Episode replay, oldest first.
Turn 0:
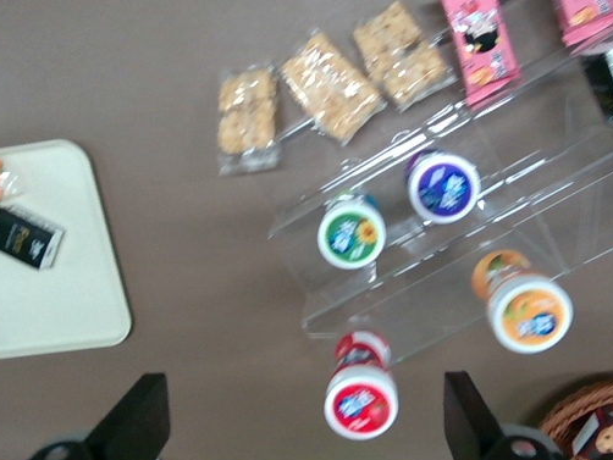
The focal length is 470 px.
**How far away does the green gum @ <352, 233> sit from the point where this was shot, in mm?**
389mm.

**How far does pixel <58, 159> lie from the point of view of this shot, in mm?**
585mm.

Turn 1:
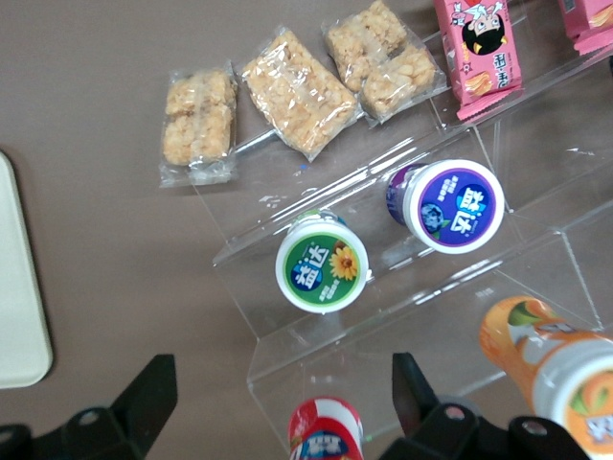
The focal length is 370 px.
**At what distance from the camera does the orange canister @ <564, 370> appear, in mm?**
165mm.

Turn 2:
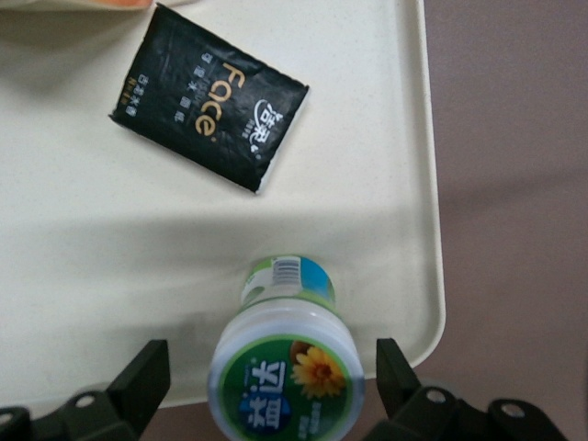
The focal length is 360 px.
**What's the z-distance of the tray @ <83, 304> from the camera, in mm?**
200mm.

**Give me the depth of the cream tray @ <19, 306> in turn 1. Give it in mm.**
400mm.

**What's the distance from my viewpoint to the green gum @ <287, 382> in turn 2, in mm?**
124mm.

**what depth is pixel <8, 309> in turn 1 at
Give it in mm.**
401mm.

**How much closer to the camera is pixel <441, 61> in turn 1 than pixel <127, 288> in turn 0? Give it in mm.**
272mm.

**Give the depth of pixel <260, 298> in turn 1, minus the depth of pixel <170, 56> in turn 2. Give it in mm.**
240mm.

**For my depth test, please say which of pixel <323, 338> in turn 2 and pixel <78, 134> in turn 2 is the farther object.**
Pixel <78, 134> in turn 2.

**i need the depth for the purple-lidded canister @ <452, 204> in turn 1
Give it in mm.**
209mm.

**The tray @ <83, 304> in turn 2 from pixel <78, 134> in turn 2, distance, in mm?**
95mm.

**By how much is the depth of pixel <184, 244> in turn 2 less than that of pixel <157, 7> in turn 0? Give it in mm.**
335mm.

